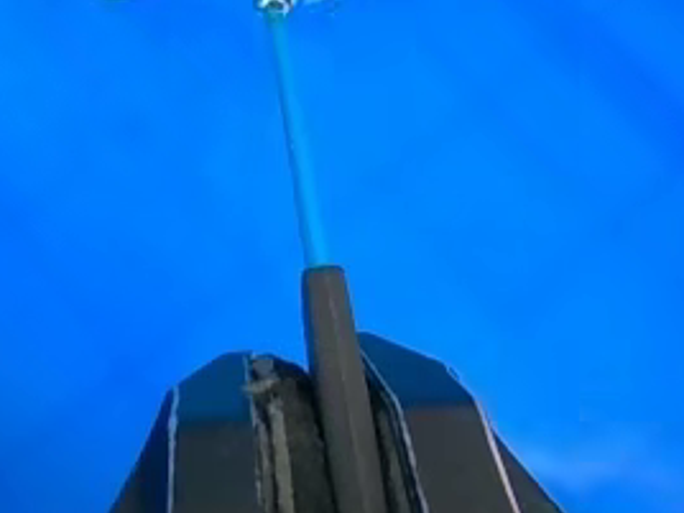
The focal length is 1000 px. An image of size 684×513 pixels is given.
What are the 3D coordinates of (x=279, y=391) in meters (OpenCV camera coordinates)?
(-0.005, 0.011, 0.078)

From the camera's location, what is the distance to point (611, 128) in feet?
0.617

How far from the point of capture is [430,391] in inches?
2.99

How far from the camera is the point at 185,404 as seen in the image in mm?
74

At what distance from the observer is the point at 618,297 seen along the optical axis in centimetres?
17.7

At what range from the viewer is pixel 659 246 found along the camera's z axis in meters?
0.181

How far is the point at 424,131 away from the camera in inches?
7.22

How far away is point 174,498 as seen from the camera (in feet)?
0.213

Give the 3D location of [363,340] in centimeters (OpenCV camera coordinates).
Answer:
(0.2, 0.7, 8.4)

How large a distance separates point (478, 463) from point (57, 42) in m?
0.137

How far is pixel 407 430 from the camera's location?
0.235ft

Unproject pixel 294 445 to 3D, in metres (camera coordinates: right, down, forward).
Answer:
(-0.004, 0.014, 0.073)

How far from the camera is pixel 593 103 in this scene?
189 mm
